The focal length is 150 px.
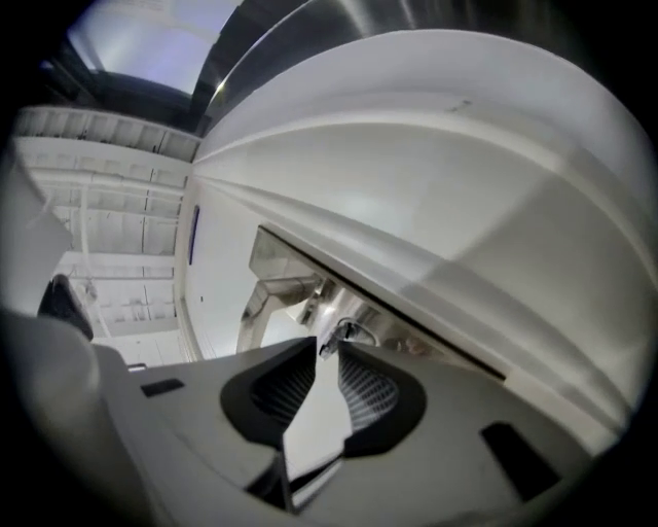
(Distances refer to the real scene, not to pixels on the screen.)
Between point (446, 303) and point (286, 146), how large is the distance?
0.646 feet

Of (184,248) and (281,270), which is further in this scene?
(184,248)

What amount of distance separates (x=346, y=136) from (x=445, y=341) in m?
0.181

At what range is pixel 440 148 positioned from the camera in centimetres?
6.6

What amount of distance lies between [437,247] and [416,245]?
0.041 feet

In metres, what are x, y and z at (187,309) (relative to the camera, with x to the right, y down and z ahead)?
(-0.917, 0.309, 0.773)

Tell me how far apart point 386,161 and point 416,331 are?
0.129 metres

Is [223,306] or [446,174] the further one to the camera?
[223,306]

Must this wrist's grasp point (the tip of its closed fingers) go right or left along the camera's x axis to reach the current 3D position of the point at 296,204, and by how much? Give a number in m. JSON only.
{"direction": "left", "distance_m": 0.025}

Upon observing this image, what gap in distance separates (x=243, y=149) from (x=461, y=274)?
318 mm

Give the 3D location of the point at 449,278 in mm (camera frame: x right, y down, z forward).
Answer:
(73, 10, 79)

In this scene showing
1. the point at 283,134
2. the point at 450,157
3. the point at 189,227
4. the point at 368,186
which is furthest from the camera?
the point at 189,227

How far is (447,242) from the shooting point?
0.251 ft

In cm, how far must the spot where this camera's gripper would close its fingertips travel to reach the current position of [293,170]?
15.1

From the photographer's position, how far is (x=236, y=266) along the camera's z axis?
0.299m

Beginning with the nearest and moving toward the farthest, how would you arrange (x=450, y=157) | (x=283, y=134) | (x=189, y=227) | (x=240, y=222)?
(x=450, y=157), (x=283, y=134), (x=240, y=222), (x=189, y=227)

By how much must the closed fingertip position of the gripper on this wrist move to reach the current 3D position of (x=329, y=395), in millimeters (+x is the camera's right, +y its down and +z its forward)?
(8, 114, 51)

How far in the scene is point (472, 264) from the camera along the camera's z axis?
0.069 meters

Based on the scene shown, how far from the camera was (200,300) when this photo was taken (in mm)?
515

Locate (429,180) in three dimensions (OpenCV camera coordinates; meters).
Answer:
(0.059, -0.048, 0.075)

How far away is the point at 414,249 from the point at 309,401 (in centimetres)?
24.2

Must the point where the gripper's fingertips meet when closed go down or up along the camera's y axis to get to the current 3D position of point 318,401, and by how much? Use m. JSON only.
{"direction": "down", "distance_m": 0.139}

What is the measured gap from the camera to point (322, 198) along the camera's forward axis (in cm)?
12.6

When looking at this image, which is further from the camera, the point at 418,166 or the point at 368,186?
the point at 368,186

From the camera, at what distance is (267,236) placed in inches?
8.67

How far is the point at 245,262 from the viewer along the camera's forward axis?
10.85 inches

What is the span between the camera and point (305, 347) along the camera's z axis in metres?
0.094
